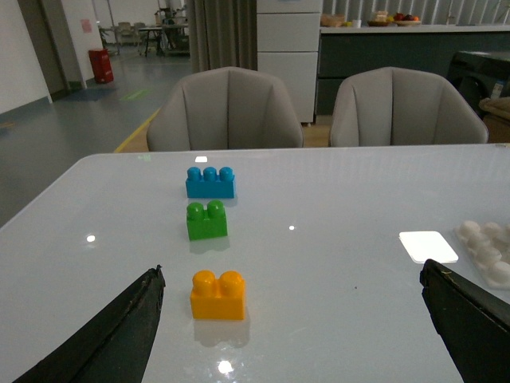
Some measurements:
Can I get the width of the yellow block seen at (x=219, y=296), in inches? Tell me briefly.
It's about 2.5in across.
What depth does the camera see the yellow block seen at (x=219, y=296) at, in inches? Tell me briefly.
Close to 14.5in.
